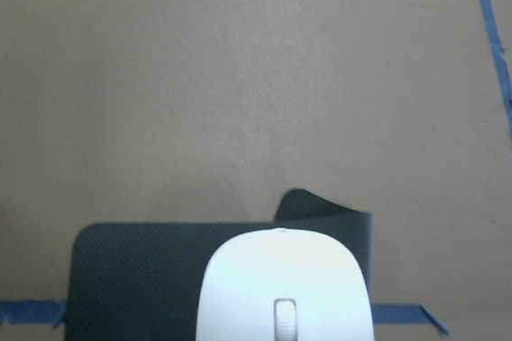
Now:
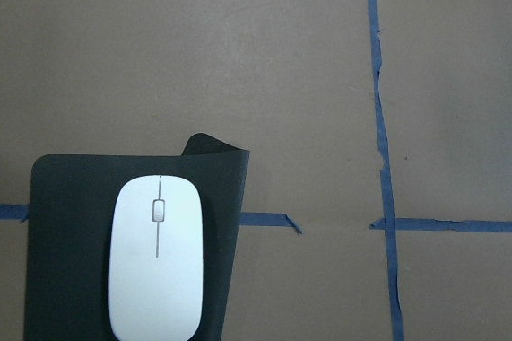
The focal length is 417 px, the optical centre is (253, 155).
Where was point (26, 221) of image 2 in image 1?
[61, 325]
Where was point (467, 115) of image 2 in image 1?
out of view
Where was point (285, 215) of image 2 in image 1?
[421, 307]
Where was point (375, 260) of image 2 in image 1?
out of view
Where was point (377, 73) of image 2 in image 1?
[510, 102]
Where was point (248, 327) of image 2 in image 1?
out of view
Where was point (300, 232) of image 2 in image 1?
[445, 332]
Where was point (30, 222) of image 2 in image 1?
[68, 328]
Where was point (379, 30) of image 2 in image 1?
[502, 49]
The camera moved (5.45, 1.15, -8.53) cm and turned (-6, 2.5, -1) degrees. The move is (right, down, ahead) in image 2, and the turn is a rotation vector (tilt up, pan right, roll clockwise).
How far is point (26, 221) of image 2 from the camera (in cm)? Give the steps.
Same point in image 1: (61, 325)
Lens distortion: small
With the camera's turn undone = (61, 325) rotated by (6, -2.5, 1) degrees = (43, 276)
Shift in y = 276 - 221 = 55 px
Pixels from centre = 276 - 155 = 121 px
Depth = (focal length * move down - pixels from centre * move ahead) / shift = (417 * 1.15 - 121 * (-8.53)) / 55 = (479.55 - (-1032.13)) / 55 = 1511.68 / 55 = 27.5 cm
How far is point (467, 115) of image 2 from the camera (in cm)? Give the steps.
Same point in image 1: out of view, so can't triangulate
Depth ≈ 39.5 cm
